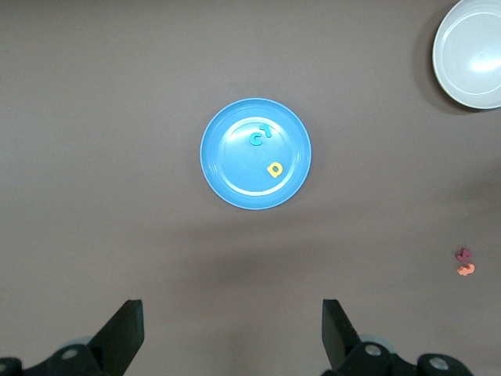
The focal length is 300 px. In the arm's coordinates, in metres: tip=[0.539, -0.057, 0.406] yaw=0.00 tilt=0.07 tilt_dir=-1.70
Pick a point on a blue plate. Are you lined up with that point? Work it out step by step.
Blue plate: at (228, 164)
Where the gripper would land: (249, 190)
Error right in the image ≈ -0.038 m
Error up in the image ≈ 0.048 m
Image right, in the arm's axes = (cos(yaw), sin(yaw)) = (cos(0.00), sin(0.00)) = (1.000, 0.000)
Image up, in the arm's axes = (-sin(yaw), cos(yaw)) = (0.000, 1.000)
Move = error right × image right + error up × image up = -0.038 × (1.000, 0.000) + 0.048 × (0.000, 1.000) = (-0.038, 0.048) m
New position = tip + move = (0.539, -0.057) + (-0.038, 0.048) = (0.501, -0.009) m
Length of the move = √((-0.038)² + 0.048²) = 0.061 m
Lined up (within 0.02 m)? 0.061 ≥ 0.02, so no
